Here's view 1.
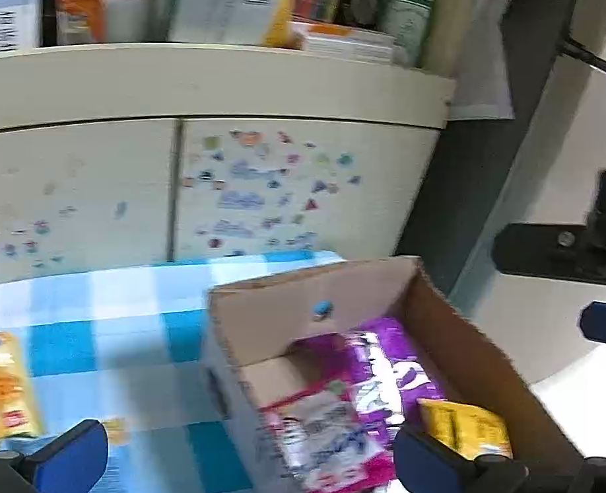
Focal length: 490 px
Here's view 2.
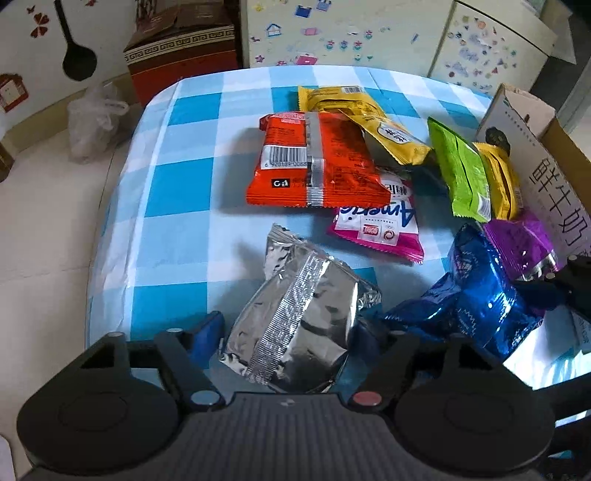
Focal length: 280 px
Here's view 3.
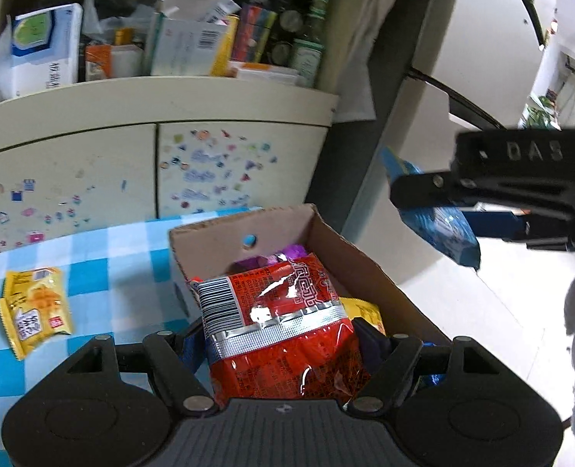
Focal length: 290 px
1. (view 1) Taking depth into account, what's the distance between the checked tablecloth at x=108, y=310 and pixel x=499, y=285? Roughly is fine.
~42 cm
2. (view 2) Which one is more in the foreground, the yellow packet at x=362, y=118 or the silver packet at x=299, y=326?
The silver packet
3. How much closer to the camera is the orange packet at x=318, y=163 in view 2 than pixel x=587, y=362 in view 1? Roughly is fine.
76 cm
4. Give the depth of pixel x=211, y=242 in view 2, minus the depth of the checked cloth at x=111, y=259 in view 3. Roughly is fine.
-12 cm
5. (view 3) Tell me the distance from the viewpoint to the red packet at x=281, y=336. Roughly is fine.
~11 cm
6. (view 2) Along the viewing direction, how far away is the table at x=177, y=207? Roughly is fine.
~20 cm
